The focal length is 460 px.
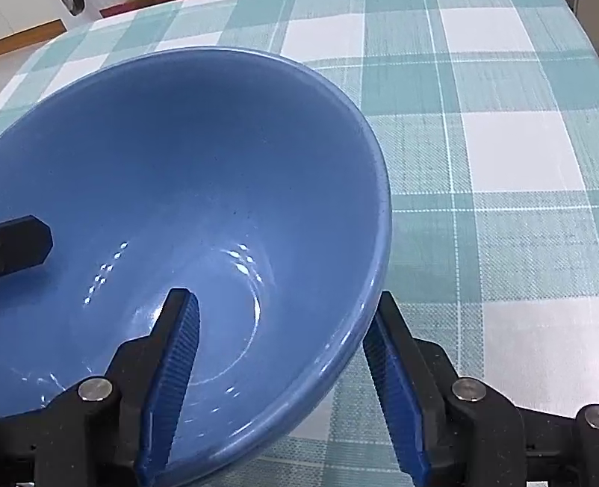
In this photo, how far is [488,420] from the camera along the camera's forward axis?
2.77 inches

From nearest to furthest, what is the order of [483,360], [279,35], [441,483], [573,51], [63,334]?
[441,483]
[63,334]
[483,360]
[573,51]
[279,35]

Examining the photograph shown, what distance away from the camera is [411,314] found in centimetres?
22.8

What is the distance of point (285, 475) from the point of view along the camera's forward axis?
196mm

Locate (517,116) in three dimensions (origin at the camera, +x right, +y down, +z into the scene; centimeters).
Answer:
(15.0, -8.3, 28.0)

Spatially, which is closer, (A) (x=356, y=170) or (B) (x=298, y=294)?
(A) (x=356, y=170)

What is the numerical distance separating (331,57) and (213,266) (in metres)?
0.246

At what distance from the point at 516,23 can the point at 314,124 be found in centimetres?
30.8

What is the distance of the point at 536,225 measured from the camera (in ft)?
0.771

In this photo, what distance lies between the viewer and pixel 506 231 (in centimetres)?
23.8

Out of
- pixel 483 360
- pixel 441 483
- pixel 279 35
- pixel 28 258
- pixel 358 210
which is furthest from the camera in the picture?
pixel 279 35

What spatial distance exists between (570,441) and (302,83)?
12.7 cm

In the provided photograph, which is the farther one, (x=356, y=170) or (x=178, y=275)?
(x=178, y=275)

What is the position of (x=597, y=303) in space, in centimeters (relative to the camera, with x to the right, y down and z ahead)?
(15.5, 3.6, 20.1)

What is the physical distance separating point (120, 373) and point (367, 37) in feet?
1.178

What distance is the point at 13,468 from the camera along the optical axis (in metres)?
0.063

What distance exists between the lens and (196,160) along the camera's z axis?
18.4cm

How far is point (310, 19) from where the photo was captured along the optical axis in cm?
40.3

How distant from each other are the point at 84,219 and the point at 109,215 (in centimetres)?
1.2

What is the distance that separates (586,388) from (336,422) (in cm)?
12.3

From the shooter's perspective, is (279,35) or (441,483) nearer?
(441,483)

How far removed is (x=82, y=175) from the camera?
18.1 centimetres

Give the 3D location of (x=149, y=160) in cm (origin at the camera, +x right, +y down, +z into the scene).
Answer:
(-6.4, -3.5, 18.6)
